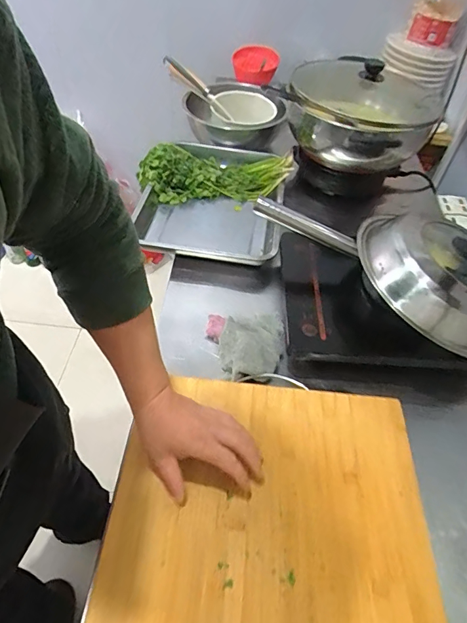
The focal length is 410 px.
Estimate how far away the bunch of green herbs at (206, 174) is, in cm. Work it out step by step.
Edges: (137, 173), (290, 173)
Physical span ≈ 34.8 cm
Apparent span = 290 − 137 = 153 px
Distance = focal length × physical span ÷ apparent span = 410 × 34.8 ÷ 153 = 93.3 cm
